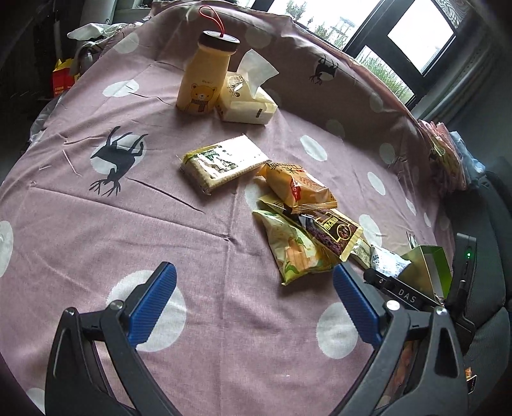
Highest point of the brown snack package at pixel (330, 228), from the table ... 3.8 centimetres
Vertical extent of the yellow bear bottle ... 12.6 centimetres
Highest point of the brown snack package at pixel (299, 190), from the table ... 4.3 centimetres
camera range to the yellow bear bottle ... 23.5 centimetres
